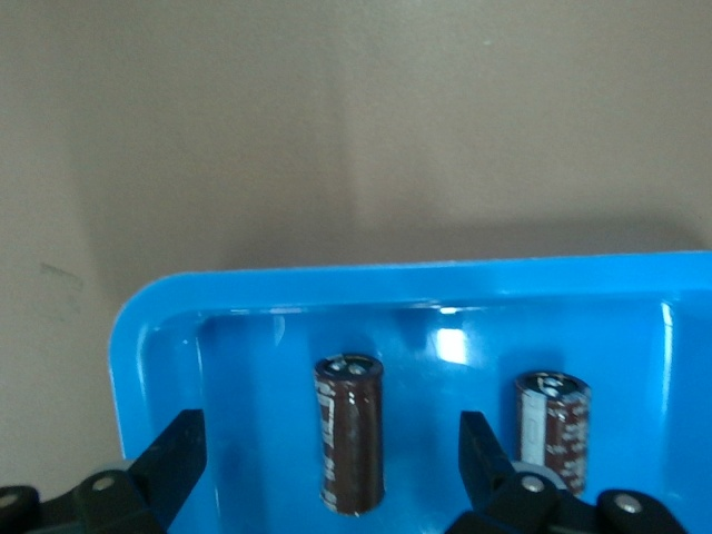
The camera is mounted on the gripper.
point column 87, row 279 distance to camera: 0.194 m
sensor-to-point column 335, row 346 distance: 0.195 m
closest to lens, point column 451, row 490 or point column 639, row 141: point column 639, row 141
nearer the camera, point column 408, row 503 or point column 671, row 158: point column 671, row 158
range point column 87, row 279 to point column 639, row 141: 0.248 m
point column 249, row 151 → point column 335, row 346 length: 0.093 m
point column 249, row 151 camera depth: 0.182 m
